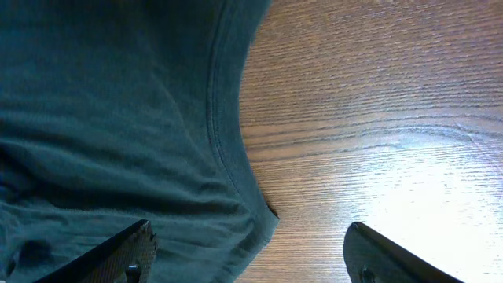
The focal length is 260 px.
Query: remaining TCP advance to the green cloth seen at 122,153, in cm? No need to be exact. Just the number.
Result: 11
Query: left or right of the jaws: the green cloth seen at 122,153
Result: left
